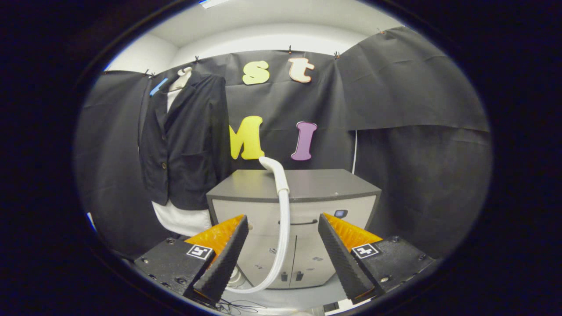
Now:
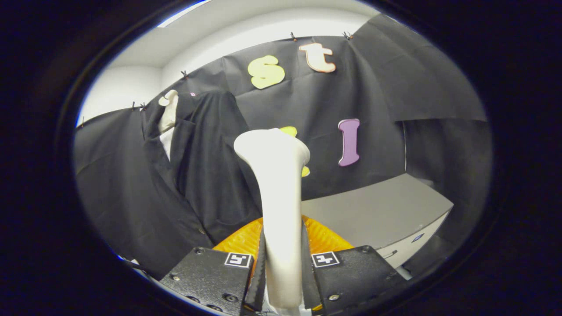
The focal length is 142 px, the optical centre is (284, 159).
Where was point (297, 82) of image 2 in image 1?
[276, 86]
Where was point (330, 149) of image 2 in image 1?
[285, 141]
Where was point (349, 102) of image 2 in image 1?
[312, 109]
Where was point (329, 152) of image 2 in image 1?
[284, 144]
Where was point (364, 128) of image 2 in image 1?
[320, 133]
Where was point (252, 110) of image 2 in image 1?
[234, 98]
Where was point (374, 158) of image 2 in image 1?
[324, 160]
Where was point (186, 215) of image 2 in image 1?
[160, 151]
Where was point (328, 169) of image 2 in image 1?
[280, 159]
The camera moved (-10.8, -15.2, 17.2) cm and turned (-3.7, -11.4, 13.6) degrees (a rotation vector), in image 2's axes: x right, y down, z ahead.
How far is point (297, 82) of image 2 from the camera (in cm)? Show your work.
In image 1: (276, 86)
Lens distortion: too large to triangulate
Estimated depth ≈ 68.4 cm
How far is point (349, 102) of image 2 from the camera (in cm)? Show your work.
In image 1: (312, 109)
Lens distortion: too large to triangulate
Estimated depth ≈ 68.5 cm
